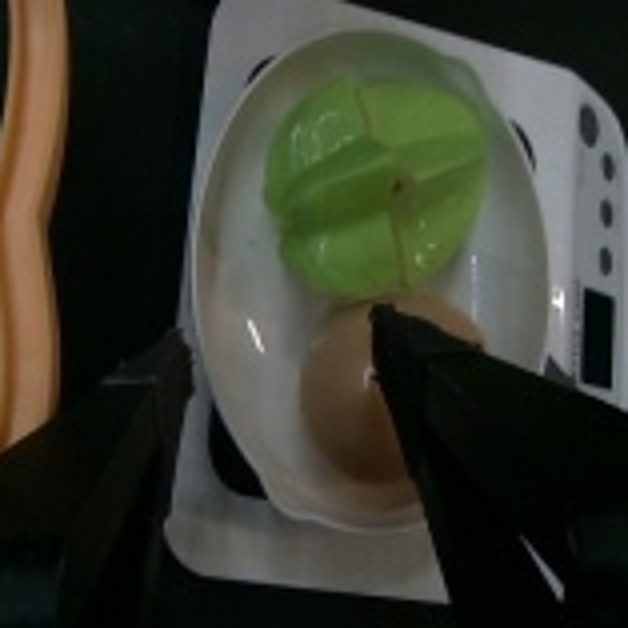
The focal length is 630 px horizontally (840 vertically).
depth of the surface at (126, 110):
242 millimeters
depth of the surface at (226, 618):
244 millimeters
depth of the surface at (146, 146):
243 millimeters
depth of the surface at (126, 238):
240 millimeters
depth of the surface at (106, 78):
241 millimeters
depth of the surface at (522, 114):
255 millimeters
